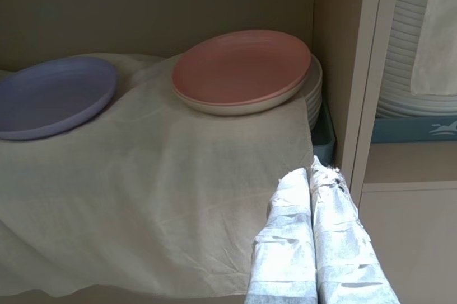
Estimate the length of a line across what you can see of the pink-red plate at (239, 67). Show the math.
Physical span ≈ 19.1 cm
Edges: (172, 80), (310, 55)
Span in pixels = √((310 - 172)² + (80 - 55)²) = 140 px
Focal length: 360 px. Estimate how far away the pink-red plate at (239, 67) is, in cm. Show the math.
Distance from the camera = focal length · physical span / span in pixels = 360 · 19.1 / 140 = 49.1 cm
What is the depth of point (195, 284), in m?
0.548
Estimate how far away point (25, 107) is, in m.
0.500
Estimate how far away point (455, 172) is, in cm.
47.5
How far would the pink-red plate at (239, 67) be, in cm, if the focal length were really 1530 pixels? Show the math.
Distance from the camera = focal length · physical span / span in pixels = 1530 · 19.1 / 140 = 208.7 cm
